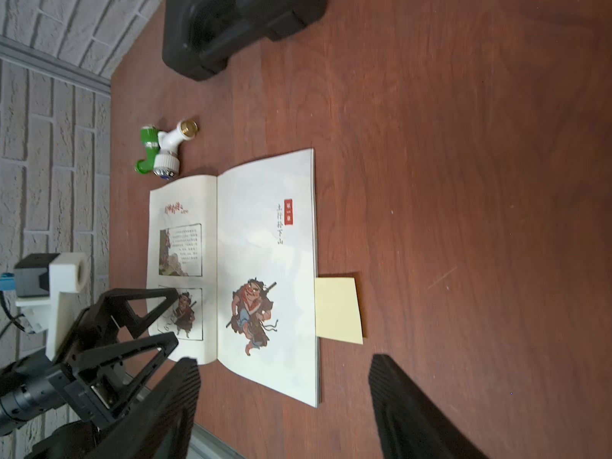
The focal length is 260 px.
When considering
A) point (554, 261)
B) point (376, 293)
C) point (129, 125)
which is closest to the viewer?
point (554, 261)

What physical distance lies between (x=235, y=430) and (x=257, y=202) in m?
0.269

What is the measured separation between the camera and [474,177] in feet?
0.606

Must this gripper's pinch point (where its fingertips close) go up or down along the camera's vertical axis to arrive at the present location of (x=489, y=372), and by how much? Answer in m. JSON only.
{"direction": "down", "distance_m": 0.037}

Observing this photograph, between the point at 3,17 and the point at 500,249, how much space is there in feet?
3.170

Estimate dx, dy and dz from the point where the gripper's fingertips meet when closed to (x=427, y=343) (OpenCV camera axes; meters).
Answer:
(0.096, 0.029, 0.104)

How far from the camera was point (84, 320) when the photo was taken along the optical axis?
0.271m

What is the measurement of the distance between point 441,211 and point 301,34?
8.86 inches

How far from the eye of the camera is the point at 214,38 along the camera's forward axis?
1.023ft

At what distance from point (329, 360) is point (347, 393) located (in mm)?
29

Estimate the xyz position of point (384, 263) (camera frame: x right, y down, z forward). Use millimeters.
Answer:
(64, 26, 219)

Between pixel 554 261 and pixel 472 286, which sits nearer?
pixel 554 261

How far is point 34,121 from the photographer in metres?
0.601

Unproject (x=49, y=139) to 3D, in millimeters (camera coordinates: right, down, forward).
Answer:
(-673, -220, 621)

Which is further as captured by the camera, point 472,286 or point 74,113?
point 74,113

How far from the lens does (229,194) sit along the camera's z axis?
335 millimetres

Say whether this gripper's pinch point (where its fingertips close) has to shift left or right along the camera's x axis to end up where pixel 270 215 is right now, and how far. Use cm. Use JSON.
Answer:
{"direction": "left", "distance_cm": 3.6}

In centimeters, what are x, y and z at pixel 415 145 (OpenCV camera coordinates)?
(8.4, -6.1, 20.7)

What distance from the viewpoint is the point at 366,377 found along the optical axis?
22.6cm

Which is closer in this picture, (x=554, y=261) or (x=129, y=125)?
(x=554, y=261)

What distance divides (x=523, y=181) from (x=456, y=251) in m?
0.055

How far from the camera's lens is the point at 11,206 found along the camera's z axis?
558 mm

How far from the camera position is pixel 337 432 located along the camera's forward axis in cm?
24.1

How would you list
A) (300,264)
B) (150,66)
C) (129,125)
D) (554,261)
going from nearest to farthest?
(554,261)
(300,264)
(150,66)
(129,125)

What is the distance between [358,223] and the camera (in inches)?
9.18

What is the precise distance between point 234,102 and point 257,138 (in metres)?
0.074

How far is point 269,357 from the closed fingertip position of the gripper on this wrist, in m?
0.213
